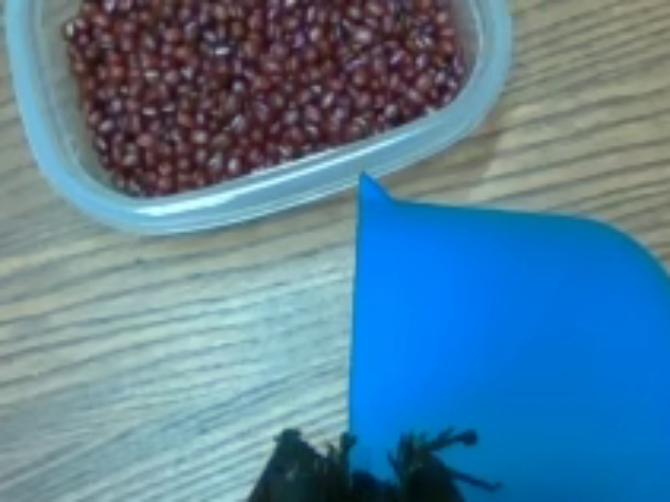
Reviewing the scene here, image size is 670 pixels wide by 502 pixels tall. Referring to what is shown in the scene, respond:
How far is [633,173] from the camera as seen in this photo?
39.6 cm

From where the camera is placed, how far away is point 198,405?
0.389 metres

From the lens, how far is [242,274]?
1.296 feet

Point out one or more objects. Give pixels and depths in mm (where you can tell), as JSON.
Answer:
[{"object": "blue scoop", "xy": [538, 417]}, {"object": "dark red-brown beans", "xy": [274, 39], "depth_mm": 359}]

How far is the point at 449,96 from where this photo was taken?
35.5cm

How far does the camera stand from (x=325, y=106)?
35.4 cm

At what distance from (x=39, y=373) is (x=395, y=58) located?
17.4 centimetres

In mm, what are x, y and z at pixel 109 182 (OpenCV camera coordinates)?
(-76, -24, 356)

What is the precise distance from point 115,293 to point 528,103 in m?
0.175

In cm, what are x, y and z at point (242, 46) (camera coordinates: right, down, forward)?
(-3.2, -7.2, 35.9)

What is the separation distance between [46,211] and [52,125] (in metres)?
0.076

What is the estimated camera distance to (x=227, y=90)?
356mm

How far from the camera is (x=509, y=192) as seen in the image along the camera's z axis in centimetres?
39.7

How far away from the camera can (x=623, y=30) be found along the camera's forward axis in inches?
15.92

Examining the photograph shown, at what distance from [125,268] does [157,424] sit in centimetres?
5.8
